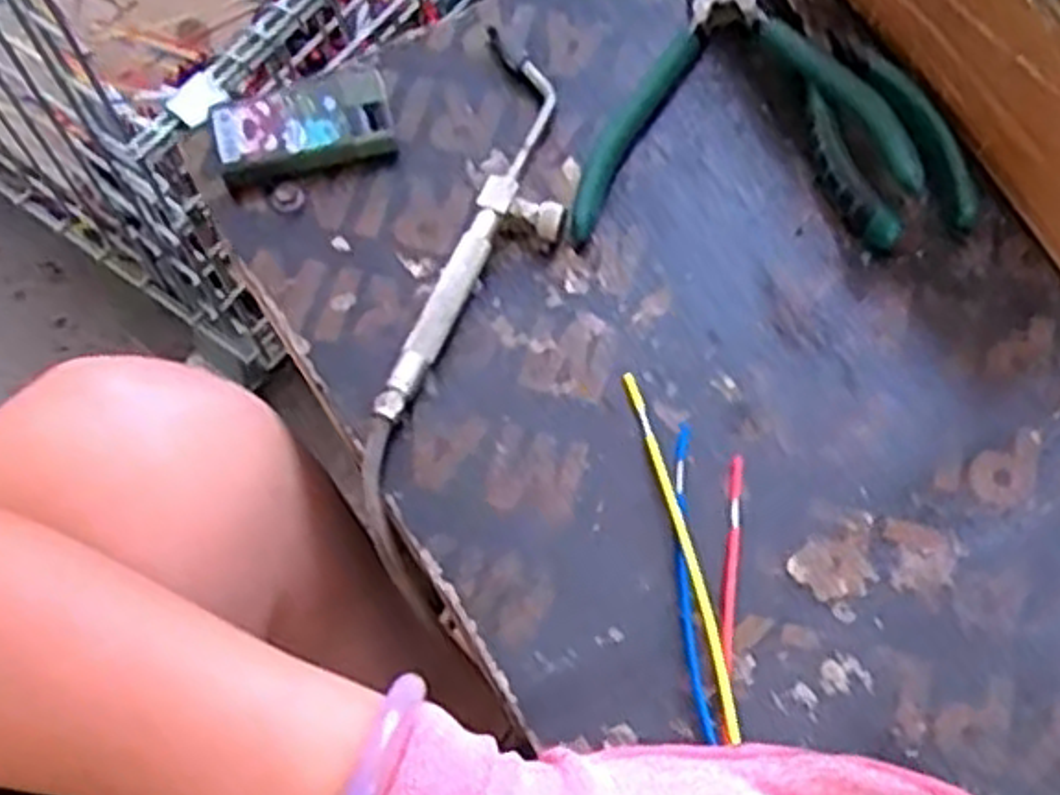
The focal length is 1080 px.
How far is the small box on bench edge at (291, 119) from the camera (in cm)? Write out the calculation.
Opposite edges: (213, 146), (388, 109)
True size ≈ 7.0 cm
Size in pixels = √((388 - 213)² + (146 - 109)²) = 179 px
Depth = focal length × true size / size in pixels = 1080 × 7.0 / 179 = 42.2 cm
